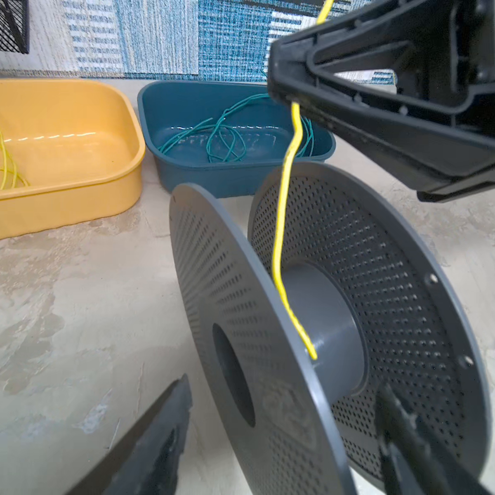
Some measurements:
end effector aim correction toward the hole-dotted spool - 49 mm to the right; 14 mm up.
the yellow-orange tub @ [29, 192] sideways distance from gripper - 206 mm to the left.
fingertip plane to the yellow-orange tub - 163 mm.
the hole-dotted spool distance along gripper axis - 31 mm.
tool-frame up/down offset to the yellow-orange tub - 17 mm up.
